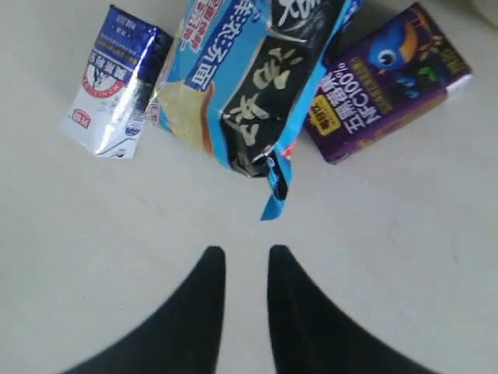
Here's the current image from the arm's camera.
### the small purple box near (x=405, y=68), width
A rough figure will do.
The small purple box near (x=405, y=68): about 5 cm.

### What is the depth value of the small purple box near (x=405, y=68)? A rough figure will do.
Somewhere near 20 cm.

